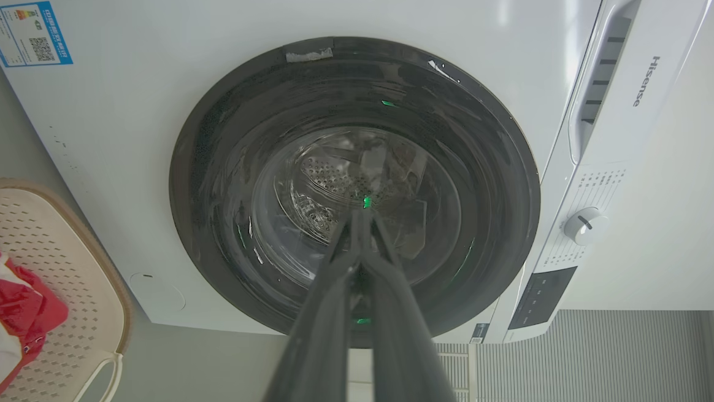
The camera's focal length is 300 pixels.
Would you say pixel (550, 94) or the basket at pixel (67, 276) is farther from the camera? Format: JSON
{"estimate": "basket at pixel (67, 276)"}
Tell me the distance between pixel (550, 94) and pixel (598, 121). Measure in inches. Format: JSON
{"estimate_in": 3.4}
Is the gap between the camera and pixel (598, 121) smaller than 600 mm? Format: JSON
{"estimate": true}
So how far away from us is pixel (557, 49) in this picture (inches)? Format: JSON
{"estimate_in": 12.3}
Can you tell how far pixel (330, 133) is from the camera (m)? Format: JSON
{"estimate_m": 0.379}
